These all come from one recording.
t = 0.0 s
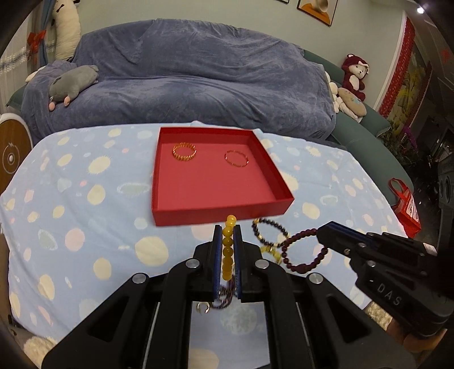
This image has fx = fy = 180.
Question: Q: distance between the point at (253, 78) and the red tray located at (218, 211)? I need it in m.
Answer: Roughly 1.223 meters in a straight line.

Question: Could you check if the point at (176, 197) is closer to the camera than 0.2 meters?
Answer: Nope.

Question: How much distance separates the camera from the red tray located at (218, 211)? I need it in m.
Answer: 0.267 meters, roughly.

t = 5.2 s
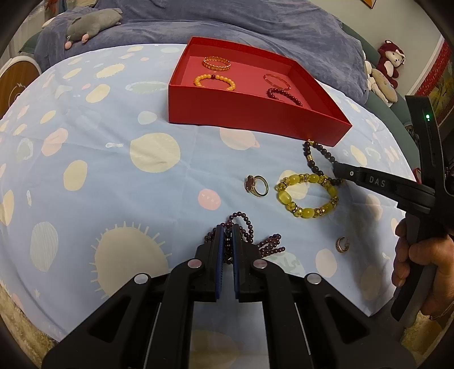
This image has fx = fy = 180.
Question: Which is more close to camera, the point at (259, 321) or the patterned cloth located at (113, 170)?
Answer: The point at (259, 321), by the look of it.

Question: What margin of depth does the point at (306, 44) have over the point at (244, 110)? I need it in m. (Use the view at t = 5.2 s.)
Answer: About 0.668 meters further away.

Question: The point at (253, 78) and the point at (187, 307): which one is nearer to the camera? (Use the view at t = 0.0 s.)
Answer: That's the point at (187, 307).

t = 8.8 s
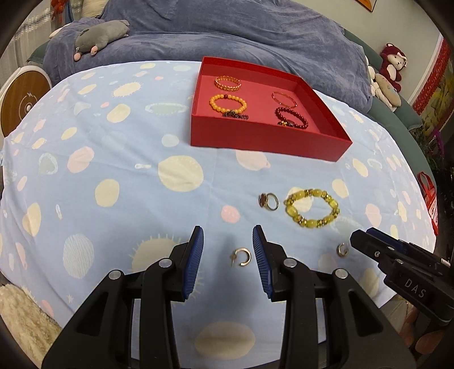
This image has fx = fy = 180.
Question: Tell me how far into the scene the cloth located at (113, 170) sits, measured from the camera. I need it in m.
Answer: The camera is 0.176 meters from the cloth located at (113, 170).

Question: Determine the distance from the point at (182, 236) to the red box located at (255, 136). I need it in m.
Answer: Somewhere around 0.142 meters.

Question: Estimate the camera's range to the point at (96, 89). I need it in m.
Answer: It's roughly 0.271 meters from the lens.

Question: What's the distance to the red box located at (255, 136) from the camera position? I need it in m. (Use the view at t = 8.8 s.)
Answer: 0.207 meters from the camera.

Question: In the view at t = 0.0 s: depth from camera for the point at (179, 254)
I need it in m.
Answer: Roughly 0.242 meters from the viewpoint.

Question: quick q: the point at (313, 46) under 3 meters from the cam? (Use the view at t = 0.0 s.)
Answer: Yep.

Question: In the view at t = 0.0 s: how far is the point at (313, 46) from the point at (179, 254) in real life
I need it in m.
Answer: 2.269 meters or so.

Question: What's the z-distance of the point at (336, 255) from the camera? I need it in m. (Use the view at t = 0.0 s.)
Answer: Somewhere near 0.281 meters.

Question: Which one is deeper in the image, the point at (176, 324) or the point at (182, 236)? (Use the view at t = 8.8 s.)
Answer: the point at (182, 236)

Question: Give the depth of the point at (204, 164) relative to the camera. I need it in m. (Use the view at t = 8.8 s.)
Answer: 0.204 meters or so.

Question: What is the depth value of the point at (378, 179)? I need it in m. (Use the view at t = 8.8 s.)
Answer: It's 0.267 meters away.

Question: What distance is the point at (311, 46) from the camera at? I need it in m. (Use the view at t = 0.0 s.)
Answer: Close to 1.342 meters.

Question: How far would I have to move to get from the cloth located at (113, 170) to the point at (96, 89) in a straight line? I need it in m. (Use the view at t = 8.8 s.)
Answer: Looks like 0.277 meters.

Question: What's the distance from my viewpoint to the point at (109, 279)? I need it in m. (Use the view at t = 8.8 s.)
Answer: It's about 0.060 meters away.

